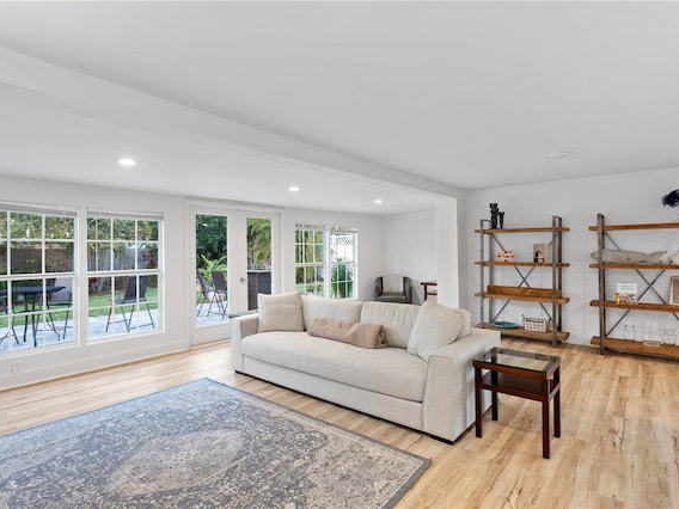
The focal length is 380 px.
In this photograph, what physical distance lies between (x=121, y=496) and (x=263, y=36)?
247 centimetres

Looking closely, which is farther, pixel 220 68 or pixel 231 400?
pixel 231 400

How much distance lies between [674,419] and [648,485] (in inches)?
44.8

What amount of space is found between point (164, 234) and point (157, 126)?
320 centimetres

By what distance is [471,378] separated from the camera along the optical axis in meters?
2.77

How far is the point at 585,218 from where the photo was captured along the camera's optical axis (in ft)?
16.2

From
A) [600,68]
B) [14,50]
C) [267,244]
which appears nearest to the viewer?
[14,50]

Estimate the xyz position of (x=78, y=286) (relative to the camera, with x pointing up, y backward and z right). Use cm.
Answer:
(-37, -433, -302)

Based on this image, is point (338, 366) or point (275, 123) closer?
point (275, 123)

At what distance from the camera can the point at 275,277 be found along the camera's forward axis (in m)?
6.53

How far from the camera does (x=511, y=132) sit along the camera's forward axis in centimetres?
291

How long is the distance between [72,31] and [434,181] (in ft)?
13.4

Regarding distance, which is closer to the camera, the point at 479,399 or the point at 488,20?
the point at 488,20

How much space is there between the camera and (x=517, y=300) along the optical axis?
5.35 metres

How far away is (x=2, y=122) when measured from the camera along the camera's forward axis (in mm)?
2335

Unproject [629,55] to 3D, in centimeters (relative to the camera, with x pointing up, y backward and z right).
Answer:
(93, -180, 135)

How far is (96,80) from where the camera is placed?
1.88 m

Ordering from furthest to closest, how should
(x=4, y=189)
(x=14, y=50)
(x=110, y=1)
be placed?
1. (x=4, y=189)
2. (x=14, y=50)
3. (x=110, y=1)

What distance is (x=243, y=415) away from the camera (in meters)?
3.06

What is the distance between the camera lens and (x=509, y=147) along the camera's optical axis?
11.0ft

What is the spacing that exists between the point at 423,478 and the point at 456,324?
1155 millimetres

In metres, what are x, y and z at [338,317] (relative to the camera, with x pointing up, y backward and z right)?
(-0.65, -3.96, -0.01)

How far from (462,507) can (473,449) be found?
61 cm
